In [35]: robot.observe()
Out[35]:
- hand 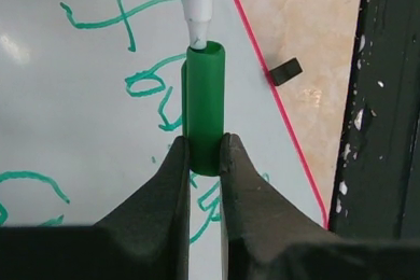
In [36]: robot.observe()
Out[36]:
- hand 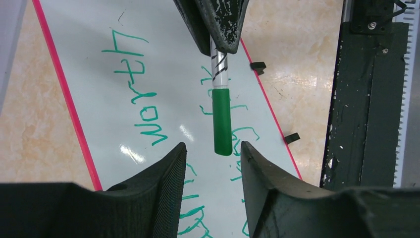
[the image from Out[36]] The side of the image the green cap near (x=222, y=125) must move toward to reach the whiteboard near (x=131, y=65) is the left.
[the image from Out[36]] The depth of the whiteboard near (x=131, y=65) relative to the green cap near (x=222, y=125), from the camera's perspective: farther.
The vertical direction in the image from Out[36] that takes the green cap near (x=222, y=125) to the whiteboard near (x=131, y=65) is up.
